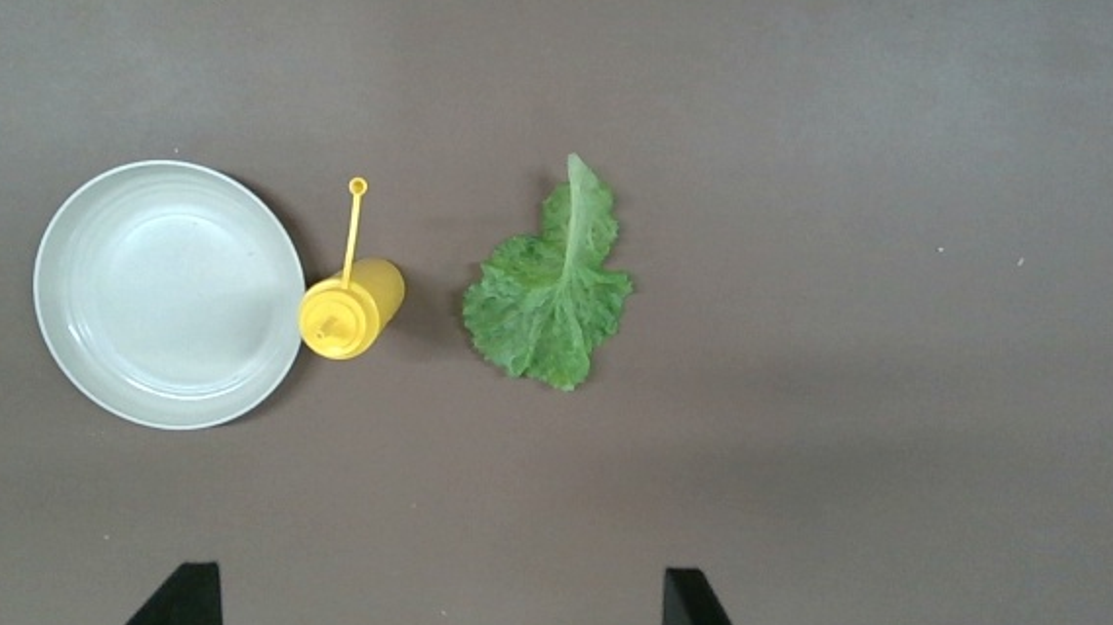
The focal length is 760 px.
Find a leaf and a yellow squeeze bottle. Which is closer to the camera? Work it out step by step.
Leaf: at (543, 305), depth ≈ 55.5 cm
Yellow squeeze bottle: at (348, 307), depth ≈ 42.3 cm
Compare the depths: 42.3 < 55.5
Answer: yellow squeeze bottle
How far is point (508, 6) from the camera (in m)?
0.541
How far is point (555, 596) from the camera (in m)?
0.616
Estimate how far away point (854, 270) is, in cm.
57.7
